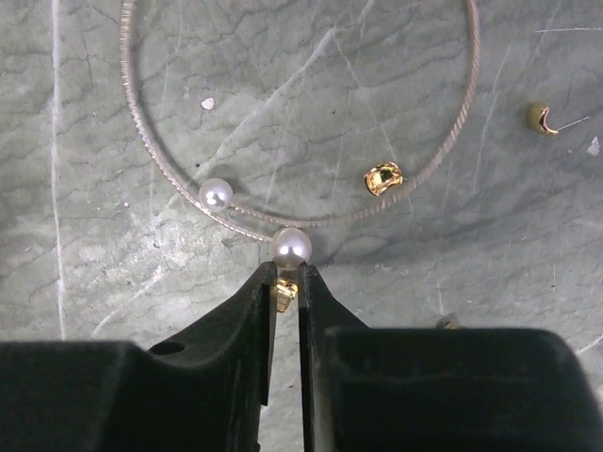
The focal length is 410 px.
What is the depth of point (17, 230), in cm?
15.2
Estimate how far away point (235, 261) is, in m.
0.158
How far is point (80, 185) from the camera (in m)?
0.145
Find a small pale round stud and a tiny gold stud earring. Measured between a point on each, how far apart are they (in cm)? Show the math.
Small pale round stud: pixel (215, 188), depth ≈ 14.5 cm
Tiny gold stud earring: pixel (383, 176), depth ≈ 14.2 cm
Difference in the image plane ≈ 5.9 cm
Depth difference = 14.5 − 14.2 = 0.3 cm
Distance = √(difference in the image plane² + depth difference²) = √(5.9² + 0.3²) = 5.9 cm
